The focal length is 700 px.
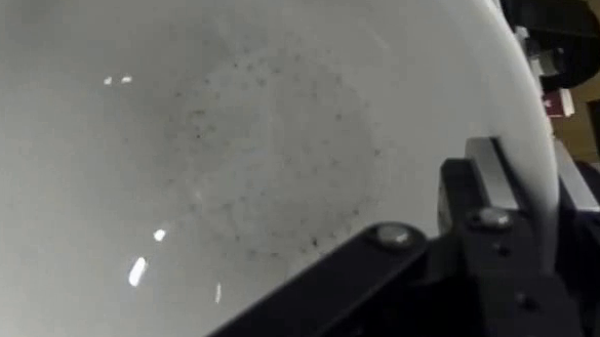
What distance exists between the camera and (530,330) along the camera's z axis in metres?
0.090

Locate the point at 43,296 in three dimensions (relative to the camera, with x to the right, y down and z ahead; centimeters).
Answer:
(-7.1, 3.5, 20.6)

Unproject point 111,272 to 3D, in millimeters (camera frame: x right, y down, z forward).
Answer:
(-55, 30, 214)

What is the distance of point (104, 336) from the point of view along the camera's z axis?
209 mm

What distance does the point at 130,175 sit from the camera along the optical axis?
21.5cm

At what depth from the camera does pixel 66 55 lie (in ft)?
0.641

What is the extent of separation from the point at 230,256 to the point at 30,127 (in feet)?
0.227

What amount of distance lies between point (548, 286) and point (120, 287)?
14.6 cm

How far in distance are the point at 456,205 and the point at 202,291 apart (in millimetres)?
107

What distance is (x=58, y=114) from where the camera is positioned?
7.97 inches

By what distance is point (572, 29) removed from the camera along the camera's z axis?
2.503 meters

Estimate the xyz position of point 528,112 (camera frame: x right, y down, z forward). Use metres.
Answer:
(0.049, -0.012, 0.147)

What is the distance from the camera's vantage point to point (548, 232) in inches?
5.69

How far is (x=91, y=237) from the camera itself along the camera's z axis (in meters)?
0.213

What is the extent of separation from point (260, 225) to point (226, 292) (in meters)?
0.023

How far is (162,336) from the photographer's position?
0.700ft
